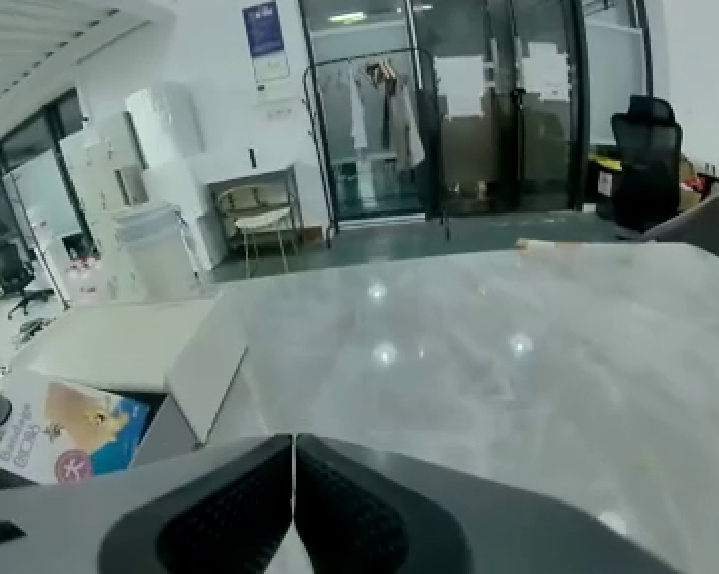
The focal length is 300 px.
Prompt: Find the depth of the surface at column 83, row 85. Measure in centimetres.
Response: about 195.3 cm

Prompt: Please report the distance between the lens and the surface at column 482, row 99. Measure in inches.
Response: about 99.0 in

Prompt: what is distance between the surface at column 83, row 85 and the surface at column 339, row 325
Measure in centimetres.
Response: about 374.4 cm

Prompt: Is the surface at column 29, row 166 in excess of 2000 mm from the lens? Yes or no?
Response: yes

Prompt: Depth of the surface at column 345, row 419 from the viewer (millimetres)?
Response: about 270 mm

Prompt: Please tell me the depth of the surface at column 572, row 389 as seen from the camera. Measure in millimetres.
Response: about 264 mm

